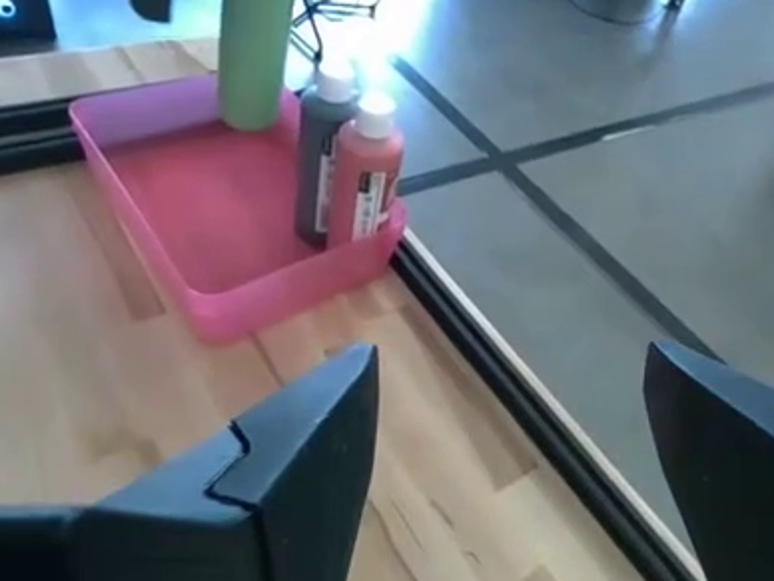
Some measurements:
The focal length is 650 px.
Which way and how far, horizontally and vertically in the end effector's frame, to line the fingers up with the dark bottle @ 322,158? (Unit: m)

Left by 0.123 m / down by 0.046 m

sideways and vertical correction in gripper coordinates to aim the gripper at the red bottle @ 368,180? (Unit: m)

Left by 0.082 m / down by 0.055 m

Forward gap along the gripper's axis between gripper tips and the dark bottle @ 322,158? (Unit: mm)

406 mm

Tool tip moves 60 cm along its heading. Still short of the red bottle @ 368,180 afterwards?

No

